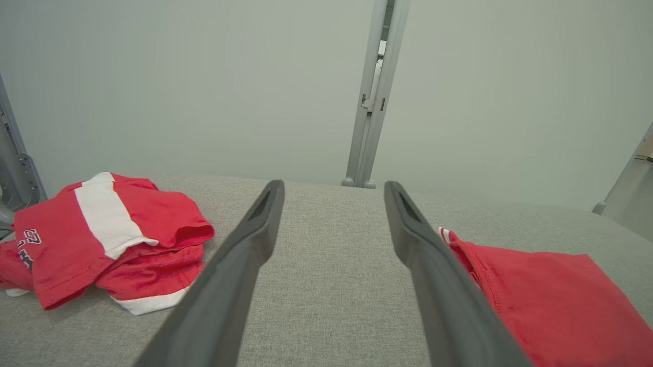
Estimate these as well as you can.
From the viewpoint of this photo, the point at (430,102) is 28.3 in away.
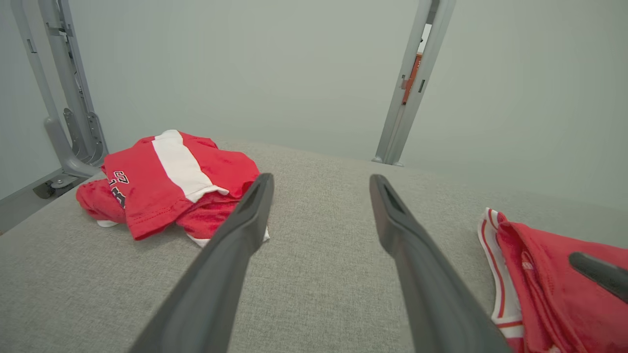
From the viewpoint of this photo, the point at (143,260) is 8.9 in away.
